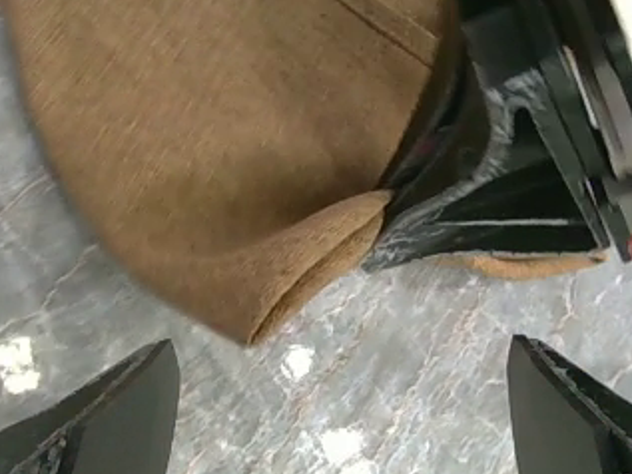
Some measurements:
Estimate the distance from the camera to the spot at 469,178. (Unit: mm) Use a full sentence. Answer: Looking through the camera, the spot at 469,178 is about 193 millimeters away.
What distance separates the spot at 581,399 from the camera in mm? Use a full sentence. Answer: Measured from the camera, the spot at 581,399 is 109 millimeters away.
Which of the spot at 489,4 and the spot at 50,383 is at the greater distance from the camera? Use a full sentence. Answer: In terms of distance to the camera, between the spot at 489,4 and the spot at 50,383 the larger belongs to the spot at 50,383.
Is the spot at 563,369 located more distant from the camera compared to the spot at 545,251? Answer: Nope.
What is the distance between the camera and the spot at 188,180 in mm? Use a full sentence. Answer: The camera is separated from the spot at 188,180 by 231 millimeters.
